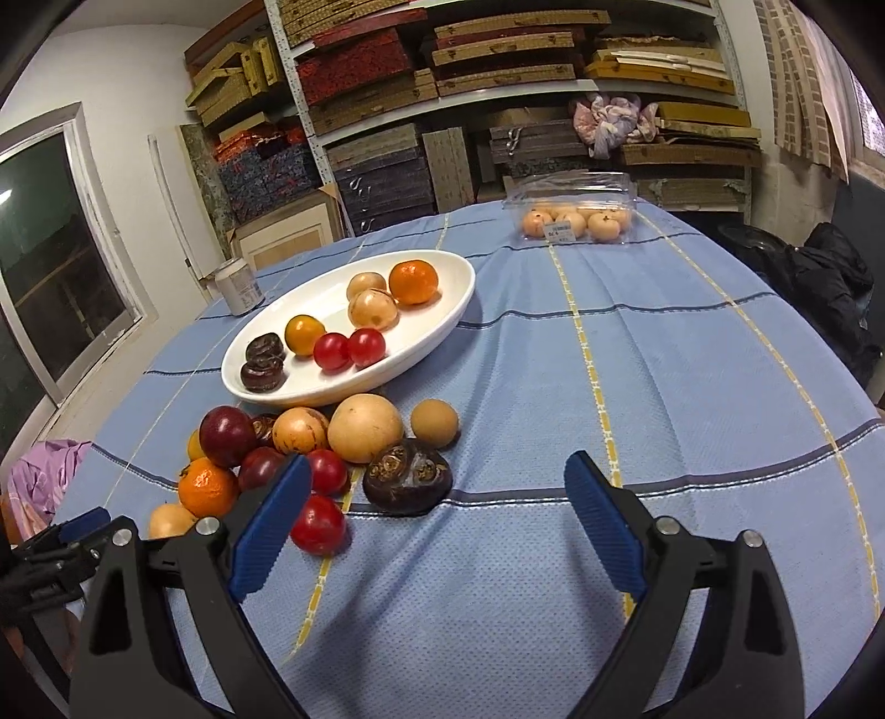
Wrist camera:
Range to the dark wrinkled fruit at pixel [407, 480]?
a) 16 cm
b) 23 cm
a
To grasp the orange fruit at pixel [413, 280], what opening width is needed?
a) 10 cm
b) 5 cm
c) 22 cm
b
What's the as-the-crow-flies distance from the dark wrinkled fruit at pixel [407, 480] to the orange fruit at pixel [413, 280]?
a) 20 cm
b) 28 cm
a
